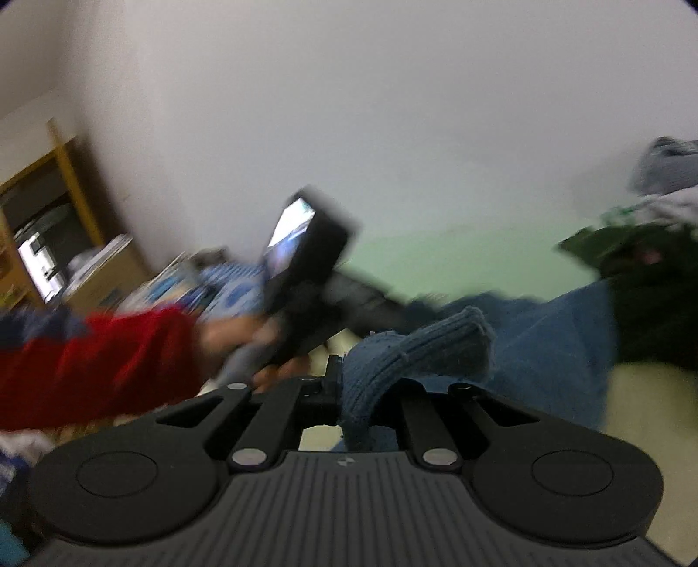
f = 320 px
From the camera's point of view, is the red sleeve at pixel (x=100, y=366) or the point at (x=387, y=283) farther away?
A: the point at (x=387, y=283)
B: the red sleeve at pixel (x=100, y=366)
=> A
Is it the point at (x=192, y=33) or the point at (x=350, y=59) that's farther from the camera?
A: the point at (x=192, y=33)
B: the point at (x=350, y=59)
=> A
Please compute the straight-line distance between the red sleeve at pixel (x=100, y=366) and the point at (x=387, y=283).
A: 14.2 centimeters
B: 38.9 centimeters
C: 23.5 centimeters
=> B
